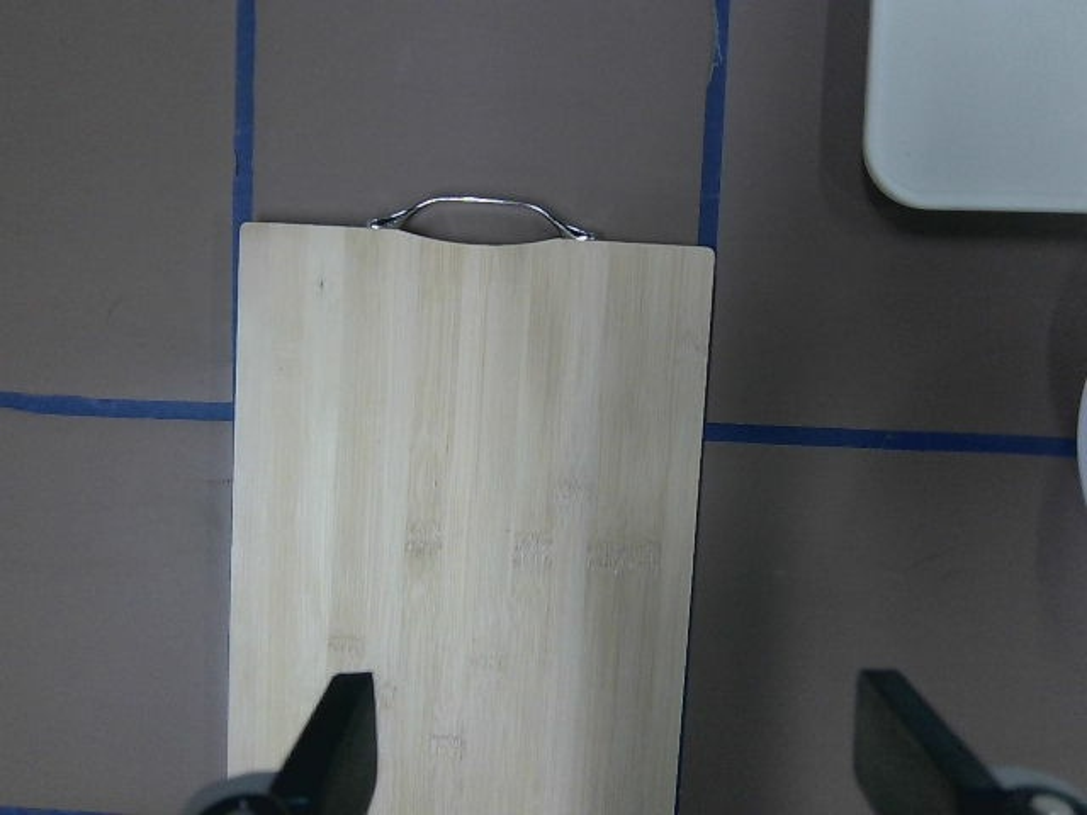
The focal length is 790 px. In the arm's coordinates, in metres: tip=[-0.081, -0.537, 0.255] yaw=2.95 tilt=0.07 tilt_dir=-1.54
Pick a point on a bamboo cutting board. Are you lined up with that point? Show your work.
Bamboo cutting board: pixel (469, 420)
Where the gripper would land: (583, 499)
Error right in the image: about -0.058 m
Error up in the image: about 0.042 m
Image right, in the arm's axes = (cos(yaw), sin(yaw)) = (cos(2.95), sin(2.95)) = (-0.982, 0.190)
Image up, in the arm's axes = (-sin(yaw), cos(yaw)) = (-0.190, -0.982)
Move = error right * image right + error up * image up = -0.058 * (-0.982, 0.190) + 0.042 * (-0.190, -0.982) = (0.049, -0.052) m
Target = tip + move = (-0.081, -0.537) + (0.049, -0.052) = (-0.032, -0.589) m
Length of the move = sqrt(0.049^2 + (-0.052)^2) = 0.071 m
Lined up (within 0.02 m)? 0.071 >= 0.02, so no
